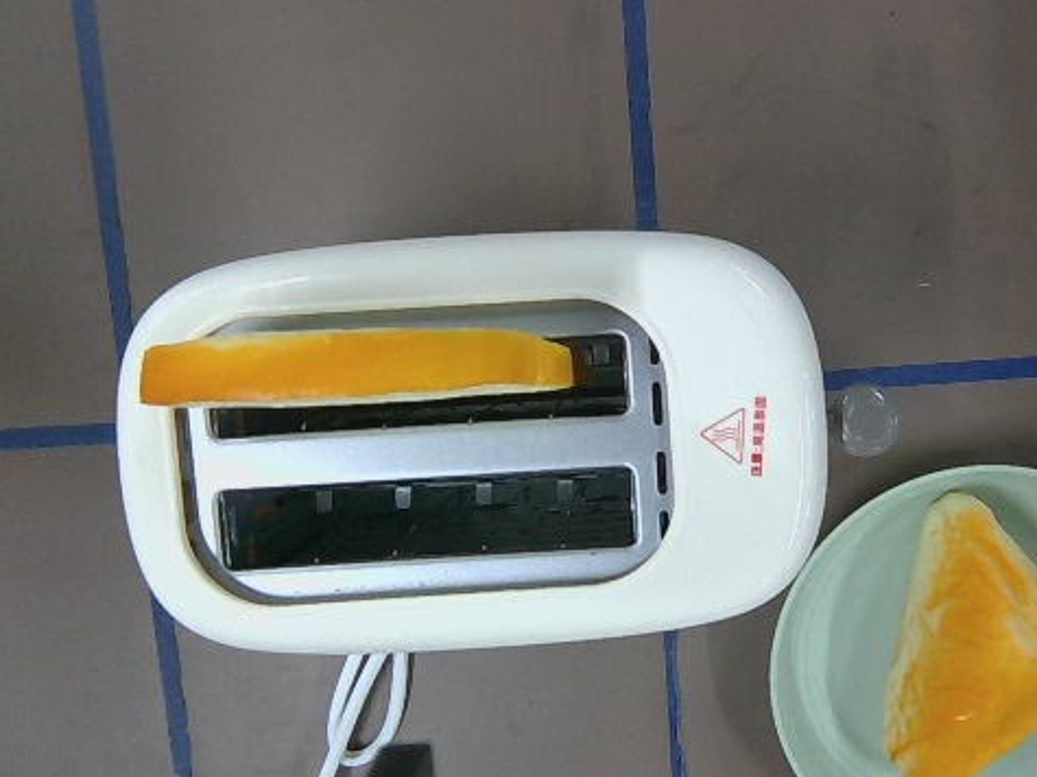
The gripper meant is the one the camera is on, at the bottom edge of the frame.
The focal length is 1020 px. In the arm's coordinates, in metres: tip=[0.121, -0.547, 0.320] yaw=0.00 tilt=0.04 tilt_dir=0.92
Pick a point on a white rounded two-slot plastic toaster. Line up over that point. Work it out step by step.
White rounded two-slot plastic toaster: pixel (640, 500)
Where the gripper would land: (690, 538)
Gap right in the picture ~ -0.015 m
Gap up in the picture ~ 0.012 m
Picture right, in the arm's axes = (cos(yaw), sin(yaw)) = (cos(0.00), sin(0.00)) = (1.000, 0.000)
Picture up, in the arm's axes = (-sin(yaw), cos(yaw)) = (0.000, 1.000)
Move = gap right * picture right + gap up * picture up = -0.015 * (1.000, 0.000) + 0.012 * (0.000, 1.000) = (-0.015, 0.012) m
New position = tip + move = (0.121, -0.547) + (-0.015, 0.012) = (0.106, -0.535) m
Length of the move = sqrt((-0.015)**2 + 0.012**2) = 0.019 m
Lined up before moving (within 0.02 m)? 0.019 < 0.02, so yes
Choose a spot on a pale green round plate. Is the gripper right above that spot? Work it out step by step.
Pale green round plate: pixel (839, 623)
Where the gripper would land: (690, 538)
Gap right in the picture ~ 0.078 m
Gap up in the picture ~ -0.082 m
Picture right, in the arm's axes = (cos(yaw), sin(yaw)) = (cos(0.00), sin(0.00)) = (1.000, 0.000)
Picture up, in the arm's axes = (-sin(yaw), cos(yaw)) = (0.000, 1.000)
Move = gap right * picture right + gap up * picture up = 0.078 * (1.000, 0.000) + (-0.082) * (0.000, 1.000) = (0.078, -0.082) m
New position = tip + move = (0.121, -0.547) + (0.078, -0.082) = (0.199, -0.629) m
Length of the move = sqrt(0.078**2 + (-0.082)**2) = 0.113 m
Lined up (within 0.02 m)? 0.113 >= 0.02, so no
